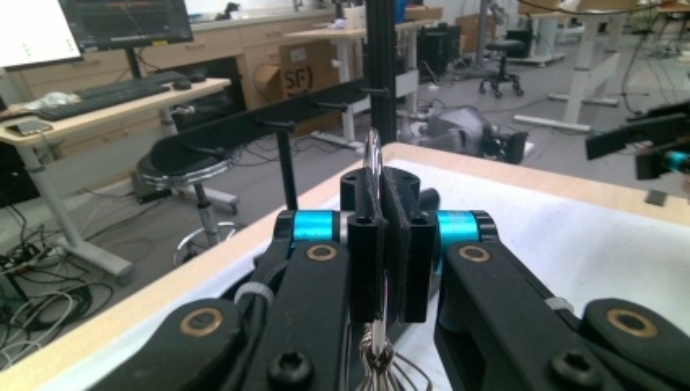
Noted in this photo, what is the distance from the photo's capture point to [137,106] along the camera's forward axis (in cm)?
127.3

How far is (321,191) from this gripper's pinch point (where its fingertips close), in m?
0.47

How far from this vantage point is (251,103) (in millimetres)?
2707

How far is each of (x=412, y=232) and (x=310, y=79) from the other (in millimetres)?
2578

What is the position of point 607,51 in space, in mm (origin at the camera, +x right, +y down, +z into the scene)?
(1864, -1023, 2486)

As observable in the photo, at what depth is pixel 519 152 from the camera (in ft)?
5.98

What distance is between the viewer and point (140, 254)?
1.54 metres

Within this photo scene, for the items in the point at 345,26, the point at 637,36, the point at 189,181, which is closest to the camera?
the point at 189,181

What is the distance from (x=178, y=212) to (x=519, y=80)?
9.964 ft

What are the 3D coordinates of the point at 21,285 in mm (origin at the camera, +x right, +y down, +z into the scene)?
(-1304, 365, 1415)

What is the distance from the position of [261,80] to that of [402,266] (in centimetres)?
263.5

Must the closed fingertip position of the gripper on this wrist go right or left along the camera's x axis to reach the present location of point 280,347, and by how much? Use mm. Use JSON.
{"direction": "left", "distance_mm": 19}

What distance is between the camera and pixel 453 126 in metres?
1.92

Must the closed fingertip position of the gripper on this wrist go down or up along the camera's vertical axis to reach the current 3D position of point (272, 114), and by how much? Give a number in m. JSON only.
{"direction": "up", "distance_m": 0.077}

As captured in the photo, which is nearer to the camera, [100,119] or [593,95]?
[100,119]

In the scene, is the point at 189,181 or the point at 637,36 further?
the point at 637,36

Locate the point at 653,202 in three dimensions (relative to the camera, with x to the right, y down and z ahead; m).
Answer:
(0.428, 0.010, 0.487)

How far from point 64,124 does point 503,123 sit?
2.46 metres

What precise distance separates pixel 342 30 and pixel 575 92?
60.11 inches

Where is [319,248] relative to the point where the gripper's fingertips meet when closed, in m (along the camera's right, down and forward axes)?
(-0.015, 0.004, -0.036)

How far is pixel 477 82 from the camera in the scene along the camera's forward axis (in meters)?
3.55

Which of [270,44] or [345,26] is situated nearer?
[345,26]

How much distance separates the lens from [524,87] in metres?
3.26

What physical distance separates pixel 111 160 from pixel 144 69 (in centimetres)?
76.7

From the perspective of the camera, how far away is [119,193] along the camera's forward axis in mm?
2108

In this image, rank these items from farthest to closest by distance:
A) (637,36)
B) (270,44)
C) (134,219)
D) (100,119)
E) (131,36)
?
(637,36)
(270,44)
(134,219)
(131,36)
(100,119)

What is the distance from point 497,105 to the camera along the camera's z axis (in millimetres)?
2879
